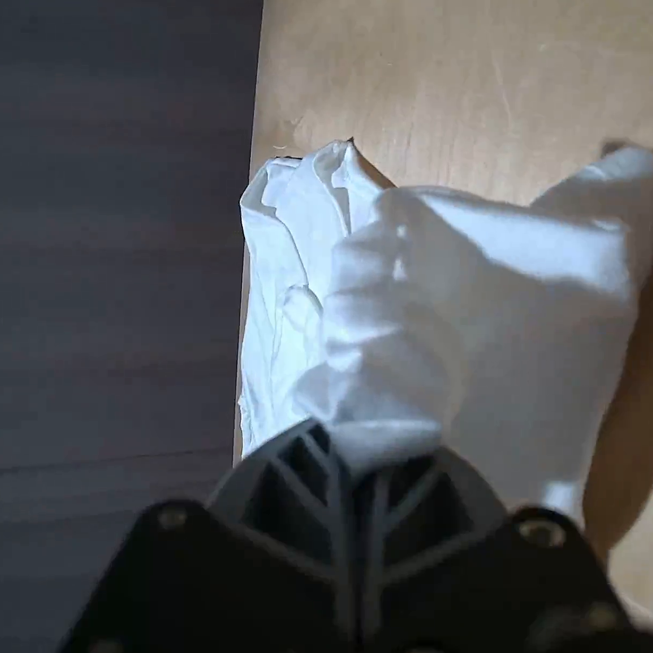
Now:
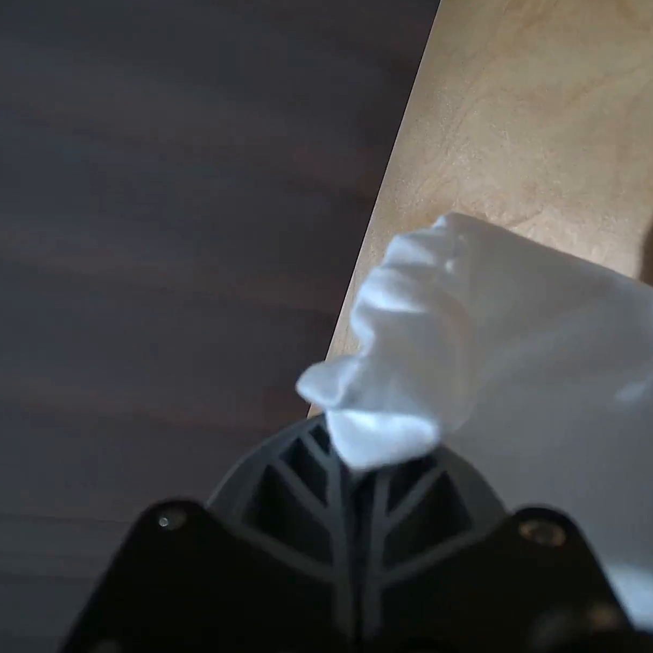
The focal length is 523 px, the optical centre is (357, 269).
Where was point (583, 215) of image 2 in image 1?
[316, 106]
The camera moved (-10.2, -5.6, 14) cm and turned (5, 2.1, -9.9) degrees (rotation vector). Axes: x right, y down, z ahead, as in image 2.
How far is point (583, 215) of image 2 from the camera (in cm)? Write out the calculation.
Match in image 1: (316, 106)
Lens distortion: small
Without the rotation = (316, 106) rotated by (-5, -2.1, 9.9) degrees = (322, 148)
Disparity in x = 322 - 583 = -261 px
Pixels from centre = 322 - 357 = -35 px
Depth = (focal length * move right - pixels from centre * move ahead) / disparity = (523 * (-10.2) - (-35) * 14) / (-261) = (-5334.6 - (-490)) / (-261) = -4844.6 / (-261) = 18.6 cm
